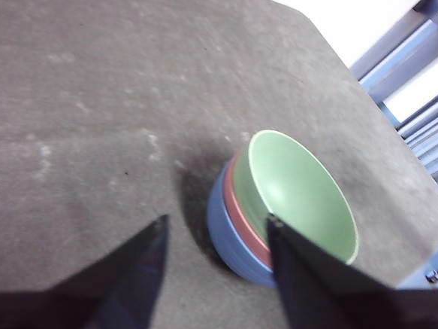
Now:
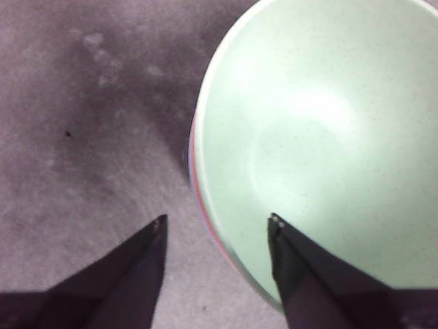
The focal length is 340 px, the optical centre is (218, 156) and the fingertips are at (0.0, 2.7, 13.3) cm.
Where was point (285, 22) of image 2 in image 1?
[261, 150]
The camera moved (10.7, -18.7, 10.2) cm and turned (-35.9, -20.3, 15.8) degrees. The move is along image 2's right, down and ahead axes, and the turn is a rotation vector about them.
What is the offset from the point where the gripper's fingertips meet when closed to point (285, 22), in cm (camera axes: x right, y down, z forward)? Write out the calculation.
In image 1: (261, 150)
Lens distortion: small
With the camera's turn undone = (261, 150) rotated by (35.9, 20.3, -15.8) degrees = (388, -160)
Shift in y = -160 − 22 = -182 px
Pixels from centre = -160 − 156 = -316 px
Depth = (focal length × move down − pixels from centre × move ahead) ÷ shift = (340 × (-18.7) − (-316) × 10.2) ÷ (-182) = (-6358 − (-3223.2)) ÷ (-182) = -3134.8 ÷ (-182) = 17.2 cm
Right of the camera = (x − centre x) × depth ÷ focal length = (285 − 218) × 17.2 ÷ 340 = 3.4 cm
Down from the camera = (y − centre y) × depth ÷ focal length = (22 − 156) × 17.2 ÷ 340 = -6.8 cm
From the fingertips = (right, down, depth) − fingertips = (3.4, -6.8, 17.2) − (0.0, 2.7, 13.3) = (3.4, -9.5, 3.9) cm
Would the fingertips close on that exact spot? no
